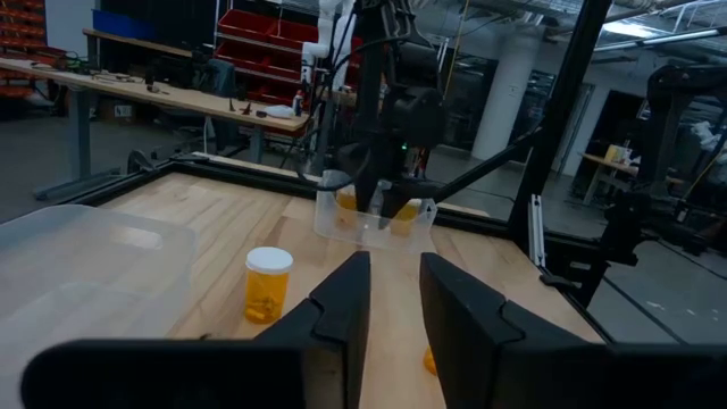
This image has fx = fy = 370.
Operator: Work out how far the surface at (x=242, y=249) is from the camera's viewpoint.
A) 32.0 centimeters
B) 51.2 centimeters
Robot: B
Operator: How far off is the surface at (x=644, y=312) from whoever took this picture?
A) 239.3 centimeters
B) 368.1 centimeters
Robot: A
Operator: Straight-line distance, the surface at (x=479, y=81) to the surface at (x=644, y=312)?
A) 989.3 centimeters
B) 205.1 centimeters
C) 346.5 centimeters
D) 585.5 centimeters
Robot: C
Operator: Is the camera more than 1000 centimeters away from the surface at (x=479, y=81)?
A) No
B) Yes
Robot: A
